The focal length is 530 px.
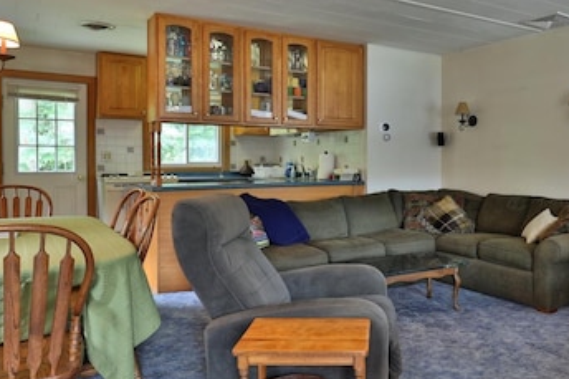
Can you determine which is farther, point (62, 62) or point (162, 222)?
point (62, 62)

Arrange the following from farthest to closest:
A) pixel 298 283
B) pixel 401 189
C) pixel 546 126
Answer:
pixel 401 189, pixel 546 126, pixel 298 283

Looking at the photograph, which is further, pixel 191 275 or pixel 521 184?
pixel 521 184

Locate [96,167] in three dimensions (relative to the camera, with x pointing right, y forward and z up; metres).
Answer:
(-2.16, 6.67, 0.27)

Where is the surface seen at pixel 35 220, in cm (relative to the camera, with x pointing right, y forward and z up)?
(-140, 334, -17)

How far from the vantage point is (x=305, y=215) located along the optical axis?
4.76 m

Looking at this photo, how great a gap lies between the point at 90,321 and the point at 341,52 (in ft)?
13.0

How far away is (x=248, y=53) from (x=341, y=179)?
5.31 ft

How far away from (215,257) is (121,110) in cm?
487

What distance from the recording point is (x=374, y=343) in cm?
203

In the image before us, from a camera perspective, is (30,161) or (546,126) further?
(30,161)

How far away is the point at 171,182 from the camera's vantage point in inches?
203

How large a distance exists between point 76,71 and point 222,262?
16.9 feet

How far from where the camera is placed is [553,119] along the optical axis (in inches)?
180

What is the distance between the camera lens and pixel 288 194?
533cm

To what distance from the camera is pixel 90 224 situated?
3.28 m

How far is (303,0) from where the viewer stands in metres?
4.03

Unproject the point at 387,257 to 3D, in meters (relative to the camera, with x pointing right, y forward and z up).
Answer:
(0.80, 3.99, -0.52)

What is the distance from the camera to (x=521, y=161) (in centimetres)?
493

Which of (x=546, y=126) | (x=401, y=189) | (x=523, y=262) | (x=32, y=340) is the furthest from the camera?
(x=401, y=189)

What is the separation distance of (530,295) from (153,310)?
8.69 ft

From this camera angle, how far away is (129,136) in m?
6.84

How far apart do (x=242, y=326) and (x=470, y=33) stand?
390 cm
